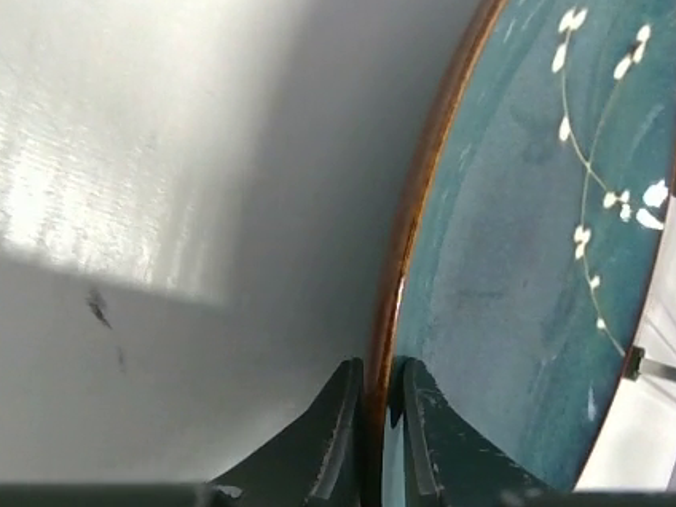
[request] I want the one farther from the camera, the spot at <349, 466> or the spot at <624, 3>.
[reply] spot at <624, 3>
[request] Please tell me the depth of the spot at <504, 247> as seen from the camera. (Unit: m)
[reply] 0.193
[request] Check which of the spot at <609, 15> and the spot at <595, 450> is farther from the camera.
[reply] spot at <595, 450>
